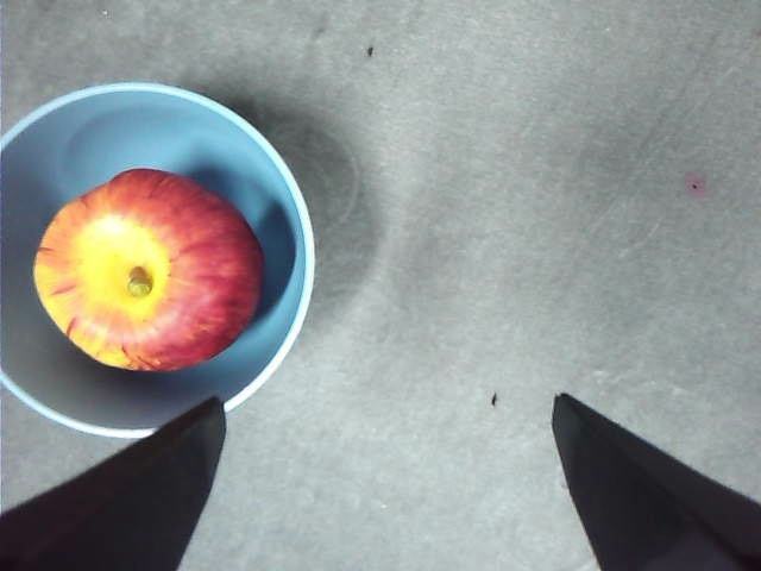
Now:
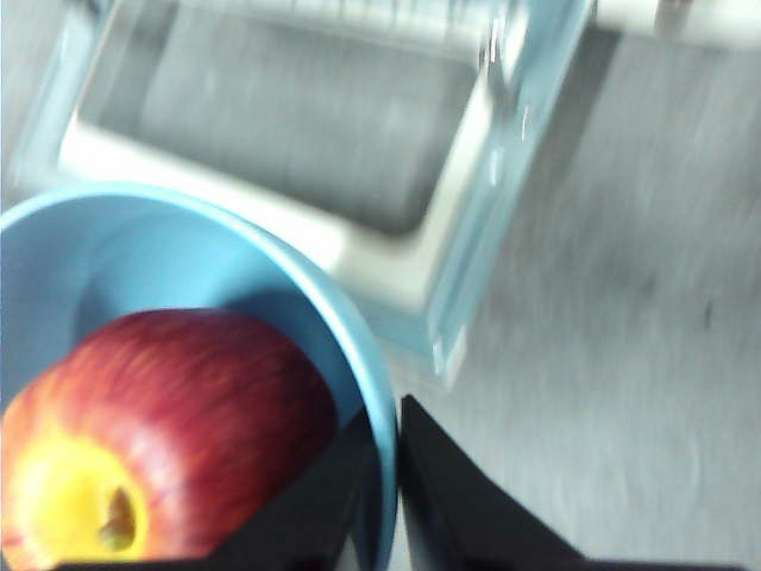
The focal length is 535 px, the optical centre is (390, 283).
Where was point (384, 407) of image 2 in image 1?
moved
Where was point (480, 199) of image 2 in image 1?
out of view
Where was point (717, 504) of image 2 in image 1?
[368, 221]
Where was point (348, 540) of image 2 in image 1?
on the gripper
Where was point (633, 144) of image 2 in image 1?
out of view
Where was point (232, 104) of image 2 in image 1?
out of view
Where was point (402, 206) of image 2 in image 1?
out of view
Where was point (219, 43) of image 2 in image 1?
out of view
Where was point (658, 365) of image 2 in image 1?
[324, 102]
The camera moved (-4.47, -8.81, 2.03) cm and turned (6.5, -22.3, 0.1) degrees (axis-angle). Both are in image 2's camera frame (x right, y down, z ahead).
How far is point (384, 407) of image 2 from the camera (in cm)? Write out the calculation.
Match in image 1: it moved, so can't triangulate
Depth ≈ 9.8 cm
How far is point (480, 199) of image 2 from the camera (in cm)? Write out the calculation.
Match in image 1: out of view, so can't triangulate
Depth ≈ 25.7 cm
